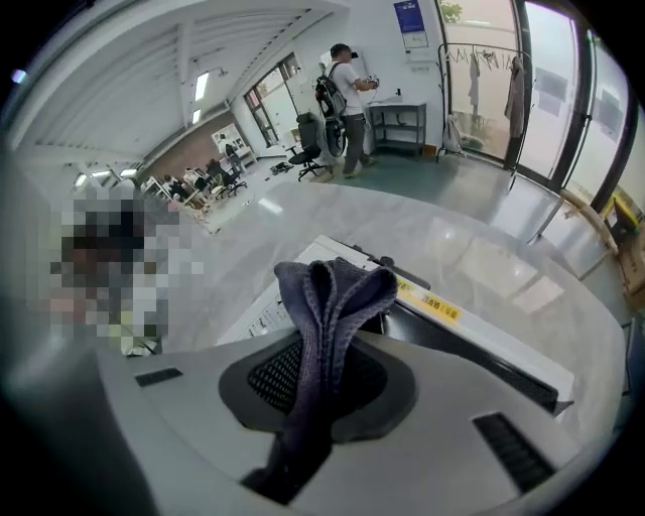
Query: Give me the depth of point column 436, row 171. Round it.
Result: 5 feet
Query: Give me the depth of point column 306, row 237. Round it.
Result: 1 foot
Query: Give me the depth of point column 438, row 185. Round it.
Result: 4 feet
Query: Give me the depth of point column 213, row 127. Round it.
Result: 11 feet
Query: Give me the depth of point column 279, row 117. Round it.
Result: 10 feet
